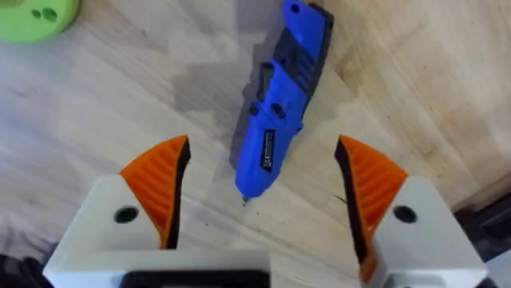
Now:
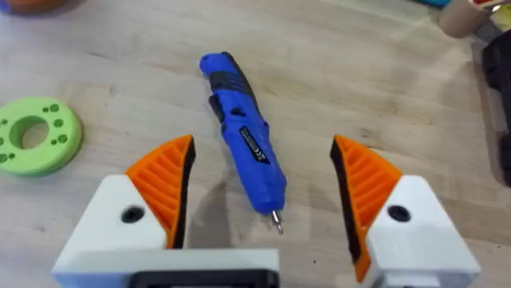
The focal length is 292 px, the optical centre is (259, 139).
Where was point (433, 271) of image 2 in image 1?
moved
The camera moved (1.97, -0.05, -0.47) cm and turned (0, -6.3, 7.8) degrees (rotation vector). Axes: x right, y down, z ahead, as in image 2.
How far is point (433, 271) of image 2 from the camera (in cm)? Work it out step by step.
In image 1: it moved, so can't triangulate
Estimated depth ~ 10.0 cm
